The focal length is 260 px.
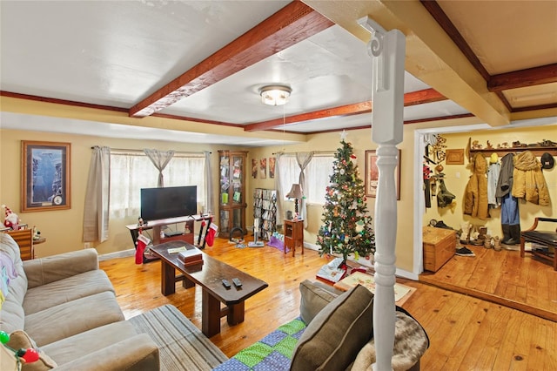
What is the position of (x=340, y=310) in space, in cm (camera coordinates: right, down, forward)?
(33, 65, 134)

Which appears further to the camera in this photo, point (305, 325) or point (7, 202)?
point (7, 202)

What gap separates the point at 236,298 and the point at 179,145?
388 cm

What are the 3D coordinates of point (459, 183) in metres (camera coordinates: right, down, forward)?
(3.81, -0.05, 5.37)

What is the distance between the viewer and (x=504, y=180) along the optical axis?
187 inches

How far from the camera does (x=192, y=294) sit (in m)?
3.28

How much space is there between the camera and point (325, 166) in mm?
4840

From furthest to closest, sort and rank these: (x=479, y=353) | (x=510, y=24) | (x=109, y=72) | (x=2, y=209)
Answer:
(x=2, y=209)
(x=479, y=353)
(x=109, y=72)
(x=510, y=24)

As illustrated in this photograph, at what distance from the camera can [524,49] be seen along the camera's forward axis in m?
1.50

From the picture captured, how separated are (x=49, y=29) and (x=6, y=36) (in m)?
0.27

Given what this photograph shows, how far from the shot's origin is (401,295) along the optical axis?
226 cm

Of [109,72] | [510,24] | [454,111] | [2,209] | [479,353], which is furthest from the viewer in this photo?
[2,209]

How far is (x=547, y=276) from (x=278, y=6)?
4.85 m

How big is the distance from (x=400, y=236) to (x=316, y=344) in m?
3.15

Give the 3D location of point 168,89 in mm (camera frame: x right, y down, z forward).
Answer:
(-875, -764, 2035)

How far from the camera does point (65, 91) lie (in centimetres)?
229

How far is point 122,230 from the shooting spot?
15.3 ft

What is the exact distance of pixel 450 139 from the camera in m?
5.39

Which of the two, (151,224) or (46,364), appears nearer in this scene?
(46,364)

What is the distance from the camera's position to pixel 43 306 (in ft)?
7.00

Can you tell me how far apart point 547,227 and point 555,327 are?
2.83m

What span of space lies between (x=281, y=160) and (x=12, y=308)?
4.47 metres

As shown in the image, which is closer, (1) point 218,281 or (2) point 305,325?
(2) point 305,325
